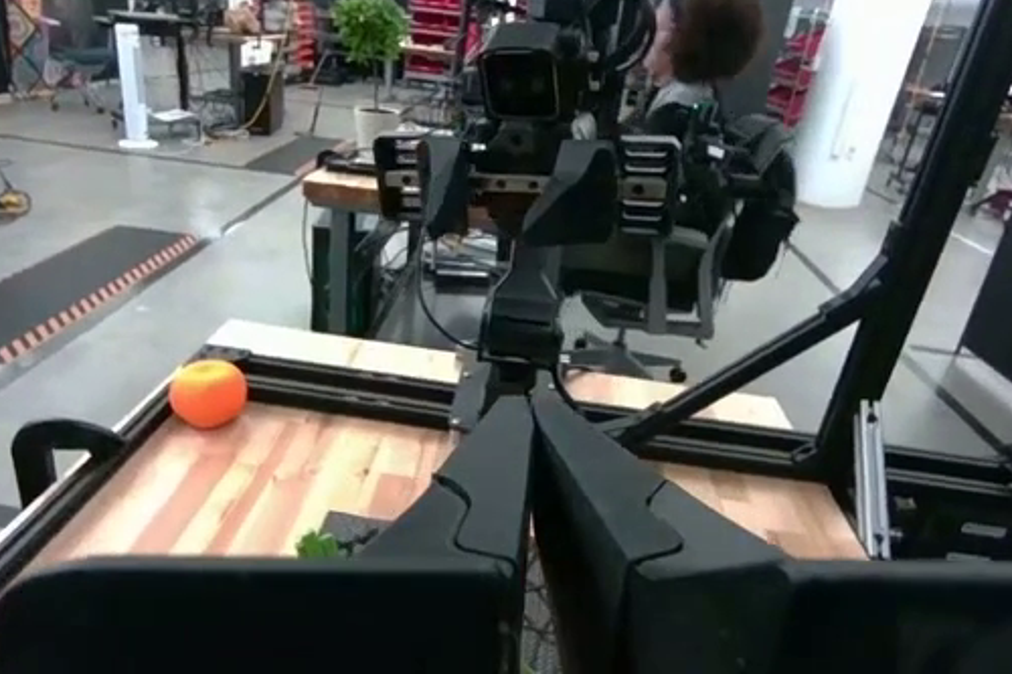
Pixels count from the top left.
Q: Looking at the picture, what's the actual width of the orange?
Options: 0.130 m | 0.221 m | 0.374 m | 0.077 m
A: 0.077 m
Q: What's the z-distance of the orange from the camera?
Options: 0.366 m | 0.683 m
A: 0.683 m
